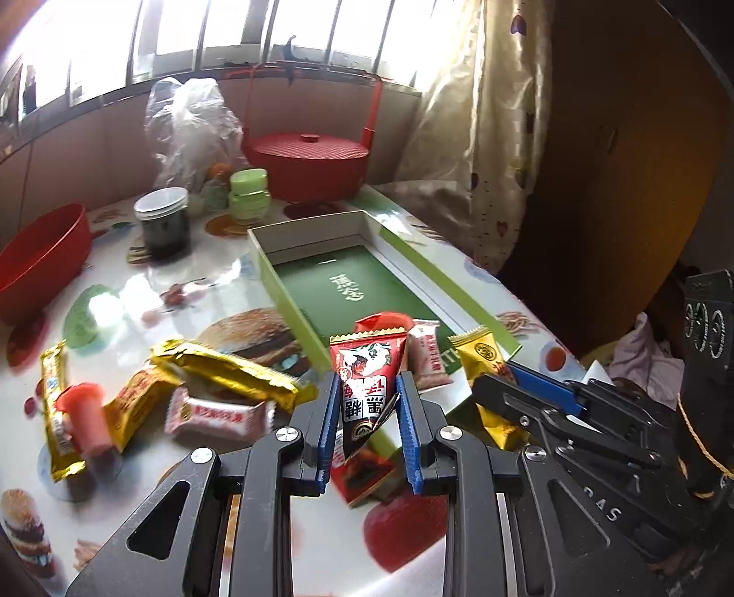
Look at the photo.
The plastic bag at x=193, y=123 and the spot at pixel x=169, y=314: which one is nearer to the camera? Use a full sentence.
The nearer to the camera, of the plastic bag at x=193, y=123 and the spot at pixel x=169, y=314, is the spot at pixel x=169, y=314.
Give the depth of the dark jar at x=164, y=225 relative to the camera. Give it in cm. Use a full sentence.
The depth of the dark jar at x=164, y=225 is 25.3 centimetres.
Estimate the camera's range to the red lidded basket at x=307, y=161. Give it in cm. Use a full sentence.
The distance from the camera to the red lidded basket at x=307, y=161 is 36.6 centimetres.
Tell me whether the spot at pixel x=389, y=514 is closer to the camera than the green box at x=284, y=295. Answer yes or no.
yes
